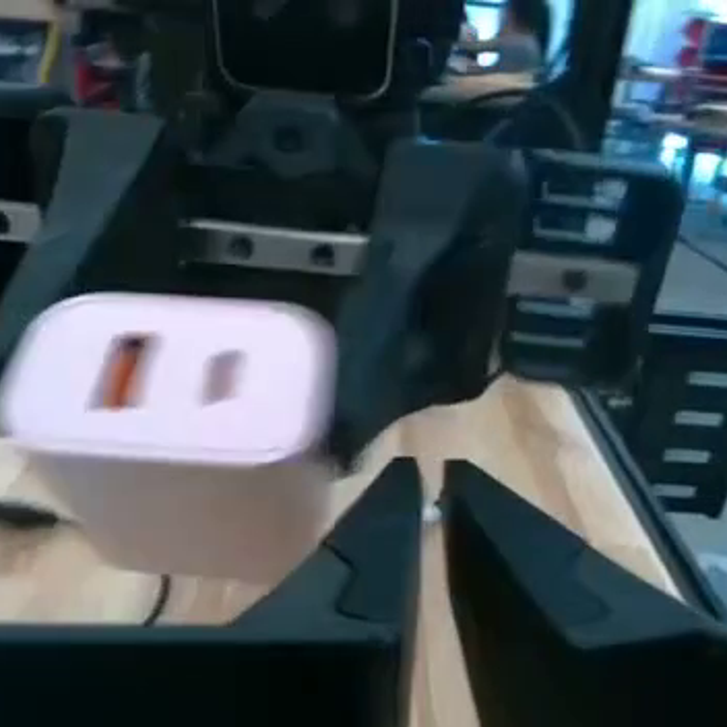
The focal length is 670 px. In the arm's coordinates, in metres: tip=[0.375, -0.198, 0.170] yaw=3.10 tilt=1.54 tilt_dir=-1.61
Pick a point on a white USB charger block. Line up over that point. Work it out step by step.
White USB charger block: at (166, 422)
Where the gripper would land: below the image
Gap right in the image ≈ -0.039 m
Gap up in the image ≈ -0.016 m (measured in the arm's xy plane; from this camera angle, the point appears above the landing spot)
Image right, in the arm's axes = (cos(yaw), sin(yaw)) = (cos(3.10), sin(3.10)) = (-0.999, 0.042)
Image up, in the arm's axes = (-sin(yaw), cos(yaw)) = (-0.042, -0.999)
Move = gap right · image right + gap up · image up = -0.039 · (-0.999, 0.042) + (-0.016) · (-0.042, -0.999) = (0.040, 0.014) m
Target = tip + move = (0.375, -0.198) + (0.040, 0.014) = (0.415, -0.184) m
Length of the move = √(0.040² + 0.014²) = 0.042 m
Lined up already (within 0.02 m)? 0.042 ≥ 0.02, so no
